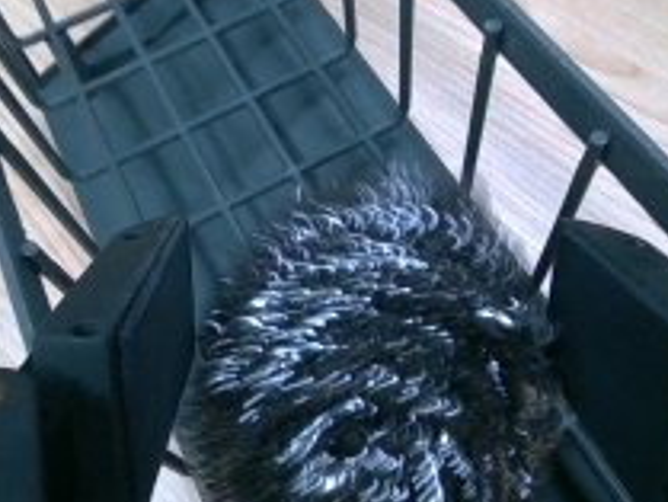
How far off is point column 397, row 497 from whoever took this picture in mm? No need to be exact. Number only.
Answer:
95
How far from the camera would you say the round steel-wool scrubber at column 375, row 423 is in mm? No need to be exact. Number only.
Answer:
97
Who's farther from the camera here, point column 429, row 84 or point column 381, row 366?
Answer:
point column 429, row 84
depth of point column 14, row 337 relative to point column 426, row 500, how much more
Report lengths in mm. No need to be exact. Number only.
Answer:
112
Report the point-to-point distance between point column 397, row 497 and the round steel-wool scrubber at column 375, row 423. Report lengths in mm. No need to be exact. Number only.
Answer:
10
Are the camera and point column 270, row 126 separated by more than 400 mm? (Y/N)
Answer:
N
